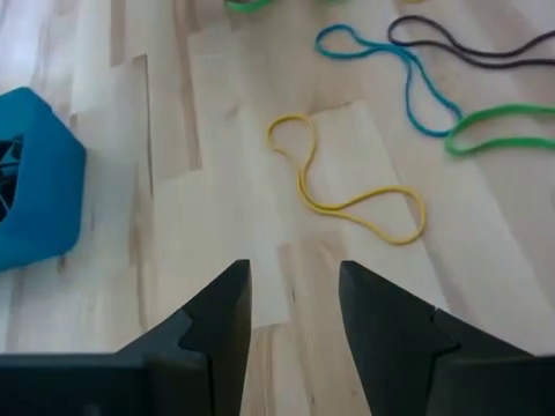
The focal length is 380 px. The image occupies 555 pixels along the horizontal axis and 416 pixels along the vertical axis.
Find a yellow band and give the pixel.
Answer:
(347, 207)

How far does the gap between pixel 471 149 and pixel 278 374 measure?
7.02 inches

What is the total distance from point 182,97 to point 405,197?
0.21 metres

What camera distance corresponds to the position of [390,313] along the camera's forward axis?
0.07m

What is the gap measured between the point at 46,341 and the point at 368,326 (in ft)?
0.88

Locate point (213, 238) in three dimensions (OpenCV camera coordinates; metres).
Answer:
(-0.045, 0.021, 0.260)

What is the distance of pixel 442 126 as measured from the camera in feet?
0.81

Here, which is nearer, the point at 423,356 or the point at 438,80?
the point at 423,356

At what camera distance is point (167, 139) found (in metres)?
0.31

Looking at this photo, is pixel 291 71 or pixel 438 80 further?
pixel 291 71

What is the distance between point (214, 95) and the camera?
31.6cm

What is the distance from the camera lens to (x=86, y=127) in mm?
344

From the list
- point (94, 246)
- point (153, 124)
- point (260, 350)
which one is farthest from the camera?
point (153, 124)

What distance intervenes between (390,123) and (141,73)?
0.24 meters

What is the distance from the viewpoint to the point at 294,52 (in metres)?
0.31

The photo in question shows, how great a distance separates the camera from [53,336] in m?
0.26

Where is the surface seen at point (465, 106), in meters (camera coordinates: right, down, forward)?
(0.123, -0.066, 0.249)

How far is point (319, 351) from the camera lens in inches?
8.34
